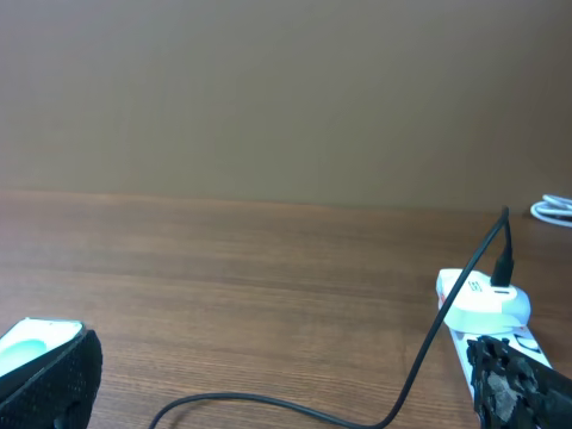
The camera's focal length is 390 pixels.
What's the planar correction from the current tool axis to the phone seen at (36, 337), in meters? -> 0.230 m to the left; 0.176 m down
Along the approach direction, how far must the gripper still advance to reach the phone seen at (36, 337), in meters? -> 0.197 m
